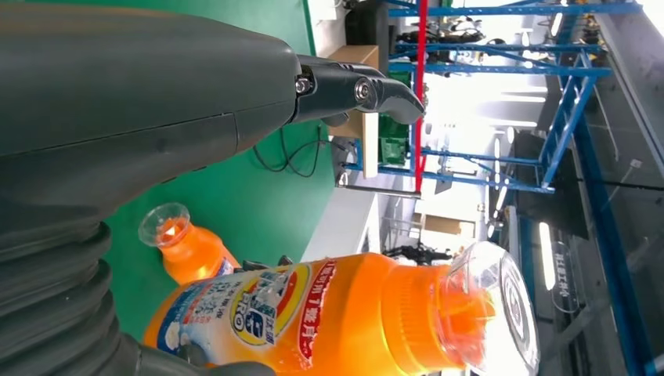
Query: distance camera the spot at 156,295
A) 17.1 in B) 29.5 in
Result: A) 17.1 in
